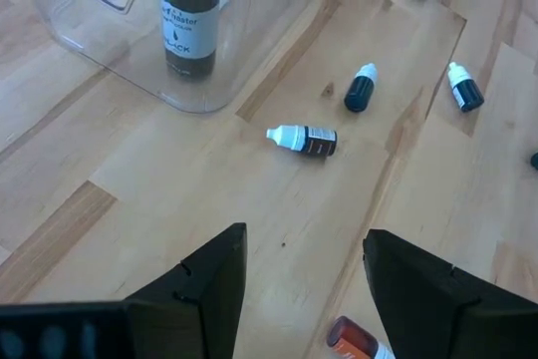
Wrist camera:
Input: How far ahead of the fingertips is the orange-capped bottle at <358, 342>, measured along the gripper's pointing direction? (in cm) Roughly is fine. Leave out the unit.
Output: 4
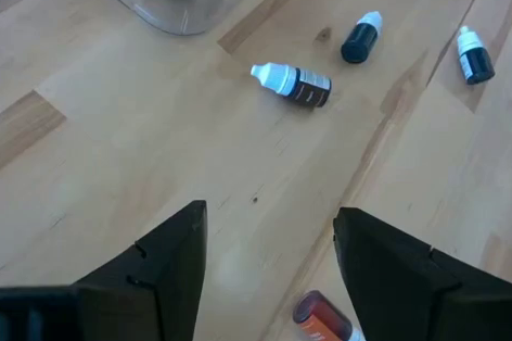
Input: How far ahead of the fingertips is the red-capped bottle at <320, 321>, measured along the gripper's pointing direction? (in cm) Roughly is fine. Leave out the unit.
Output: 3
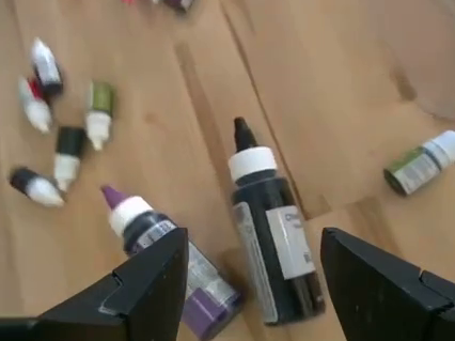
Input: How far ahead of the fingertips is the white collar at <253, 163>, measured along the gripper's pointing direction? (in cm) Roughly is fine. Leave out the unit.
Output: 9
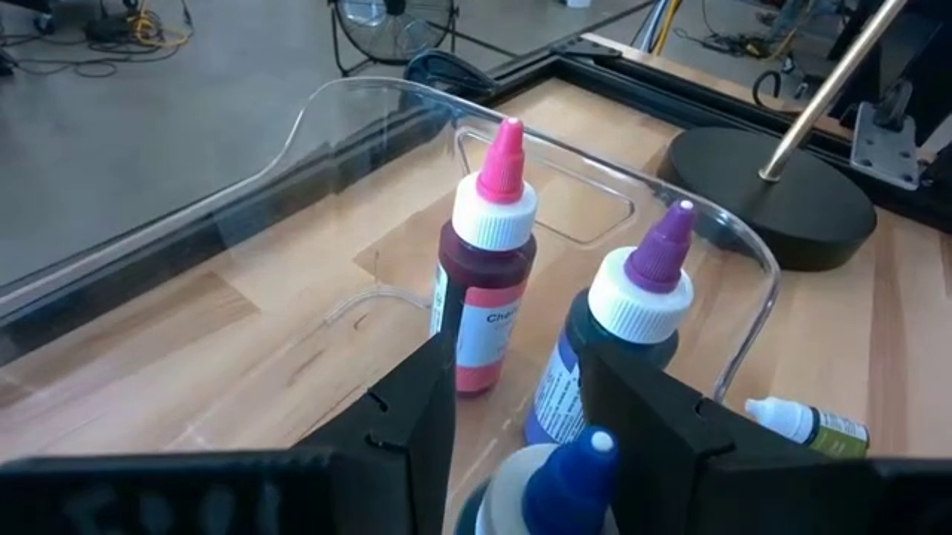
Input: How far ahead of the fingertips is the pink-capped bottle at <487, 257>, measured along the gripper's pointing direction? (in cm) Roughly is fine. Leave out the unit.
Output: 5
